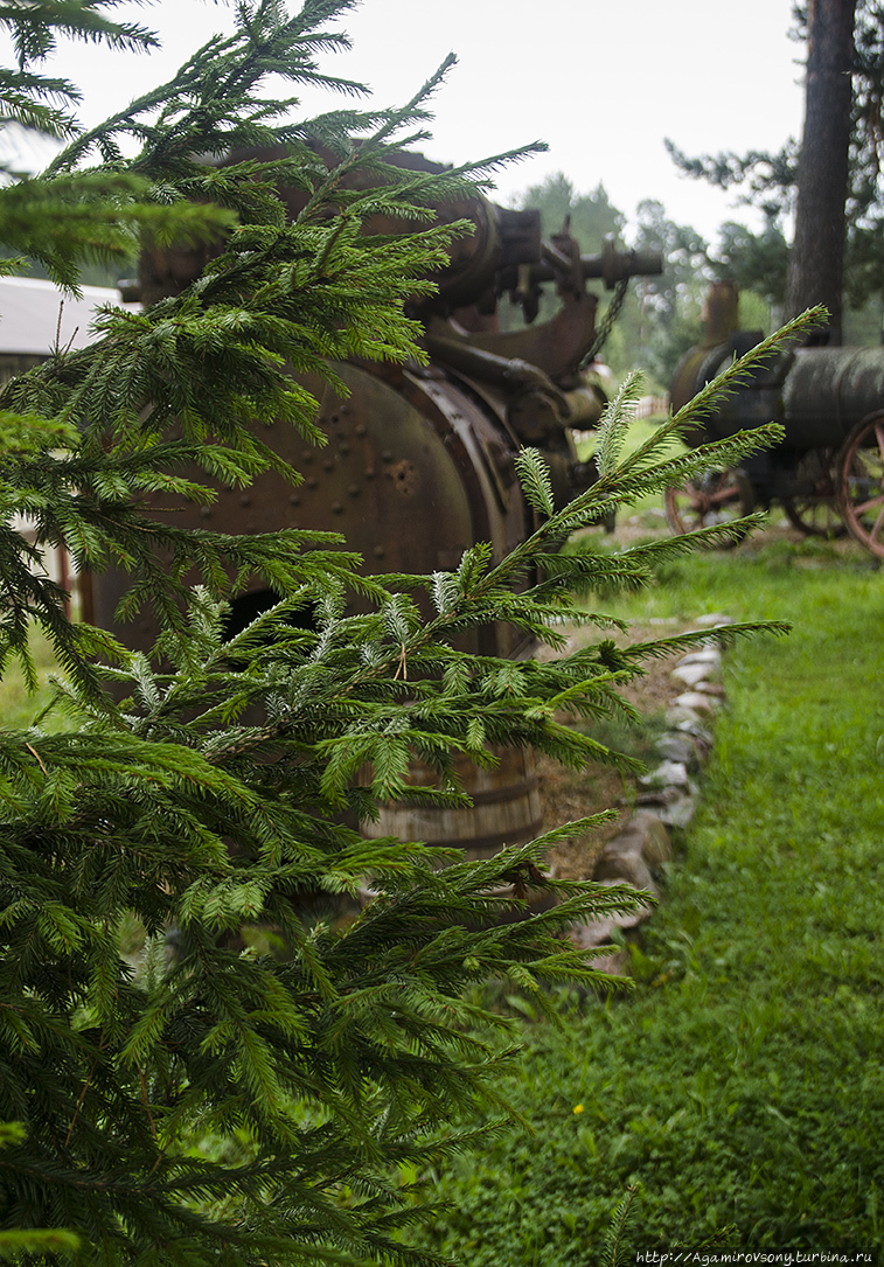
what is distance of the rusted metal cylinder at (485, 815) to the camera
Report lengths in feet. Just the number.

16.0

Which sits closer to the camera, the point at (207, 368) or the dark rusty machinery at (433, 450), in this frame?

point at (207, 368)

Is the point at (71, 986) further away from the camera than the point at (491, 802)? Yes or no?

No

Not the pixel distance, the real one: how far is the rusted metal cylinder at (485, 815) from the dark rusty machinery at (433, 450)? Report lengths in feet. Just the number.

4.0

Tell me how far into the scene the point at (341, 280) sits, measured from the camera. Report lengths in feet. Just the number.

9.7

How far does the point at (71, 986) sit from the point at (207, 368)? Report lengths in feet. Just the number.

4.2

